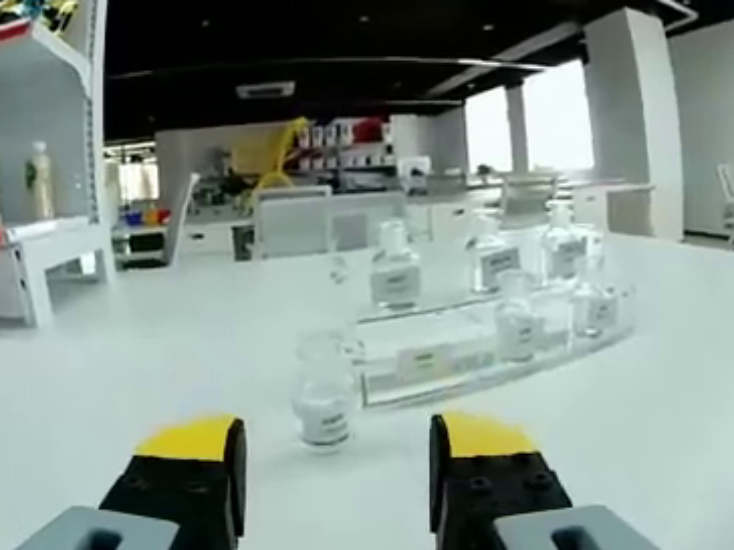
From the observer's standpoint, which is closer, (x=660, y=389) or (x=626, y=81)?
(x=660, y=389)

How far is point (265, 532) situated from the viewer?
0.219m

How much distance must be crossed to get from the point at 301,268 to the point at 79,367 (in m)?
0.613

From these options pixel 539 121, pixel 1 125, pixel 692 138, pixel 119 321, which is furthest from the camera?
pixel 539 121

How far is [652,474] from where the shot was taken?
0.220 m

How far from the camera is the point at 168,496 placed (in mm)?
76

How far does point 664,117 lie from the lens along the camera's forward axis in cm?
336.5

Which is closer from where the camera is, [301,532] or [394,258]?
[301,532]

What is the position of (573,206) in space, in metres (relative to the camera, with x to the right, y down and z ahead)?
(1.535, -0.456, 2.869)

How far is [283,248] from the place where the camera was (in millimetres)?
1181

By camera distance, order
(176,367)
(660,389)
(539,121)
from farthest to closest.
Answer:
(539,121) → (176,367) → (660,389)

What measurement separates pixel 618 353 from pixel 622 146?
14.062 feet

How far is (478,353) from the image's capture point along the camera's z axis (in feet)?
1.270

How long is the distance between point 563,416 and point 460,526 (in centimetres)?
30.6

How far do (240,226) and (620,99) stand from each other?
385.8 cm

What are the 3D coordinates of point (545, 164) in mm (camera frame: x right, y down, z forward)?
(2352, -1367, 5095)

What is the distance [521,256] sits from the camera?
0.451m

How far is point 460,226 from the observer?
2645 mm

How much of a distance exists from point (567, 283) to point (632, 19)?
4435 mm

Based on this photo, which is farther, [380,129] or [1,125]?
[380,129]

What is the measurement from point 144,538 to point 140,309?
72.5 centimetres

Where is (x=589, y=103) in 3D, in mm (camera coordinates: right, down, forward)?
(2544, -1803, 4033)

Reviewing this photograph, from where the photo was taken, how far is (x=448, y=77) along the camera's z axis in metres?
5.196
